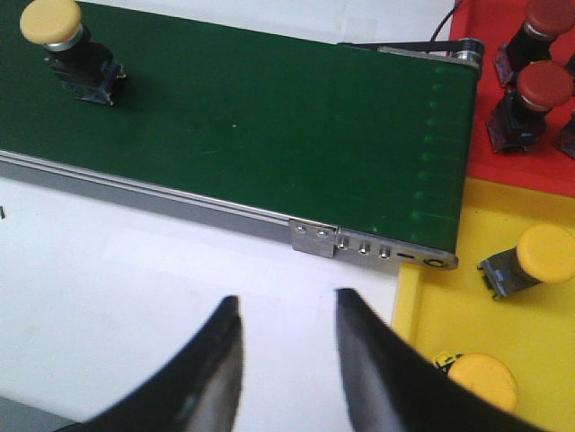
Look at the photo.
<question>Suppose a robot must pull the yellow button seen at (545, 247), not push it, so it lines up with the image centre. Which side of the yellow button seen at (545, 247) should the gripper hold, right or left?</question>
<answer>left</answer>
<question>Which way should the red button seen at (544, 83) be pushed to move it toward the middle of the photo, left or right?</question>
<answer>left</answer>
<question>If the wrist turned the camera toward the red button seen at (544, 83), would it be turning right or left?</question>
<answer>right</answer>
<question>Treating the image as a 2D array with row 0 at the bottom, is the red button seen at (544, 83) in a higher-numbered row than the yellow button seen at (545, 247)?</question>
<answer>yes</answer>
<question>Suppose the yellow button seen at (545, 247) gets nudged to the left in the picture; would it end up more centred?</question>
<answer>yes</answer>
